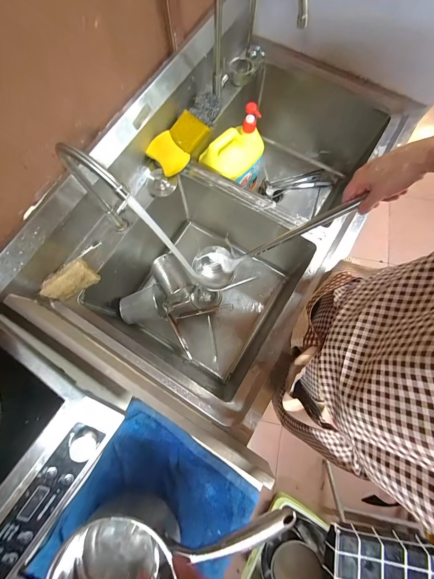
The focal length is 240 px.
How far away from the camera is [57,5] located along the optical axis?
0.413m

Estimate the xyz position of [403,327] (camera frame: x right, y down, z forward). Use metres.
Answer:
(0.180, 0.037, 0.233)

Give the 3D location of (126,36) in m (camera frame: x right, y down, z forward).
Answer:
(-0.193, -0.537, 0.513)

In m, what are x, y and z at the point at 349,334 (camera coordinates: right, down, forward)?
(0.156, 0.054, 0.285)

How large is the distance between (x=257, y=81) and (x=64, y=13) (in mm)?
619

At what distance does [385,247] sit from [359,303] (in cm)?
132.9

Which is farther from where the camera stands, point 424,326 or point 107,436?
point 107,436

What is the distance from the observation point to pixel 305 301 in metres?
0.585

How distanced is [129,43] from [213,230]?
1.727ft

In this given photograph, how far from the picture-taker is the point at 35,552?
1.417 ft

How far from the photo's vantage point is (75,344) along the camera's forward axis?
0.499 metres

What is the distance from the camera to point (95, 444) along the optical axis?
0.402 m

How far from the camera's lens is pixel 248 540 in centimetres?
34.3

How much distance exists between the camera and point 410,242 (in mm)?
1316

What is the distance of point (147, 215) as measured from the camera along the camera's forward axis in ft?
1.415

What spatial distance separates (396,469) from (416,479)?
0.017 m

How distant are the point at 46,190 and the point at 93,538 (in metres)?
0.680

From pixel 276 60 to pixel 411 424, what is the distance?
1.019m

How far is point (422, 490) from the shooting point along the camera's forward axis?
189 mm

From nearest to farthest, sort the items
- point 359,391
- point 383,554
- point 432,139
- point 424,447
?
point 424,447
point 359,391
point 432,139
point 383,554

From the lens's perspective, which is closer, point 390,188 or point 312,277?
point 390,188

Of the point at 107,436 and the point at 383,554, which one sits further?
the point at 383,554

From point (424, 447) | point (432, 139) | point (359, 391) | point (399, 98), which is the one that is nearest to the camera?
point (424, 447)
